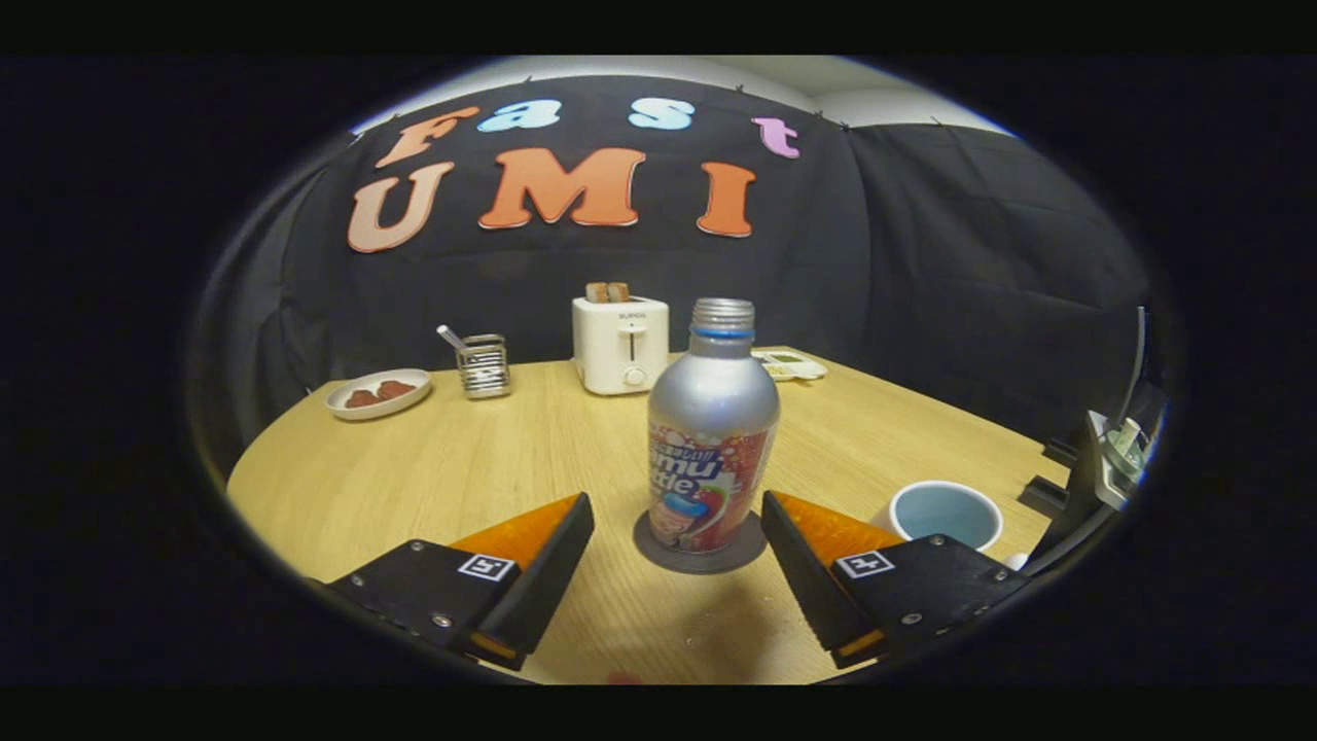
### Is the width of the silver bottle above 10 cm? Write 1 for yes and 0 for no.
0

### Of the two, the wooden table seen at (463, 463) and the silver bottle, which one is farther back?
That would be the wooden table.

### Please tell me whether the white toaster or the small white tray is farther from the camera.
Looks like the small white tray.

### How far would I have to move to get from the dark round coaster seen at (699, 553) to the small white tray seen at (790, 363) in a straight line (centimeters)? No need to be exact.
Looks like 45 cm.

